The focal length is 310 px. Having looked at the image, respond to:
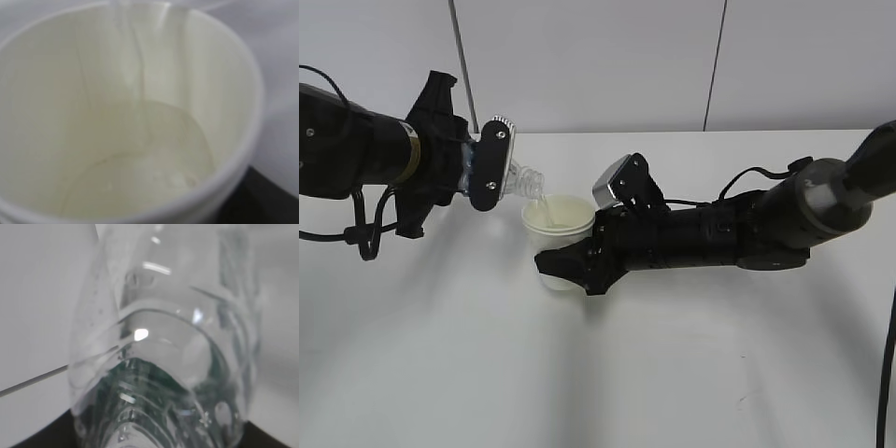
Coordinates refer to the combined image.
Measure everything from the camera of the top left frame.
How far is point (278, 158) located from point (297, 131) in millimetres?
23

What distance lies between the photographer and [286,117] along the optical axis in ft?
0.67

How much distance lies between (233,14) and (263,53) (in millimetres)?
65

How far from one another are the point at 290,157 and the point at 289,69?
77 mm

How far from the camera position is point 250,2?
0.992ft

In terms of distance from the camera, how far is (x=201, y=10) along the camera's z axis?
0.31 metres

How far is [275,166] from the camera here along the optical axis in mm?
183

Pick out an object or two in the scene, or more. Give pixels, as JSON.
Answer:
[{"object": "cup", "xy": [115, 136]}]

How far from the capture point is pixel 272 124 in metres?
0.20

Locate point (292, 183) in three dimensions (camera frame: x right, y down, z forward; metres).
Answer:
(0.078, 0.038, 0.175)

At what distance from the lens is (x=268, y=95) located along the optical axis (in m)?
0.22

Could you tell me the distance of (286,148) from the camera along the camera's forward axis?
0.19m

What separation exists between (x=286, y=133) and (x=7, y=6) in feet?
1.20

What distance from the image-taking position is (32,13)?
366 millimetres

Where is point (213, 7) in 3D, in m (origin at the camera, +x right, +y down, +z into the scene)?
(0.065, -0.107, 0.309)
